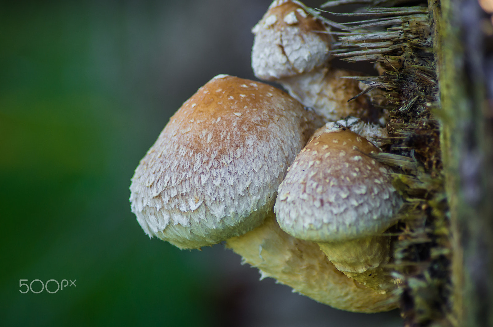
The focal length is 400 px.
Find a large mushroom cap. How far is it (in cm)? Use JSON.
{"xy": [219, 162], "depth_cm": 11.4}
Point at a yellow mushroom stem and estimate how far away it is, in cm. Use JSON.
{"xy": [306, 269], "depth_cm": 13.1}
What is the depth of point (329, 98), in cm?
13.5
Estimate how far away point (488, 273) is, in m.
0.069
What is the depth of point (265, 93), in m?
0.128
